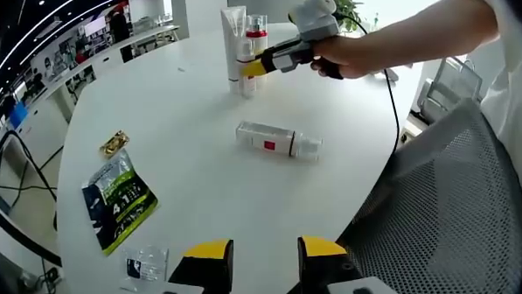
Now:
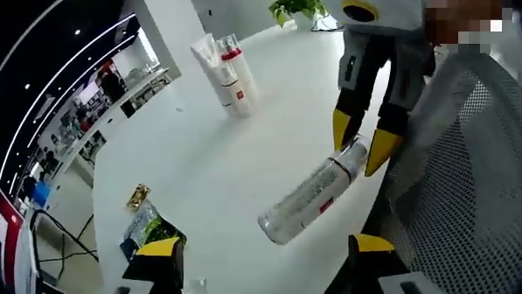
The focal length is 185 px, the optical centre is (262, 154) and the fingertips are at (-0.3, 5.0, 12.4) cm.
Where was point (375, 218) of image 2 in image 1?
[341, 238]
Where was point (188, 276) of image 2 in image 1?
[148, 242]
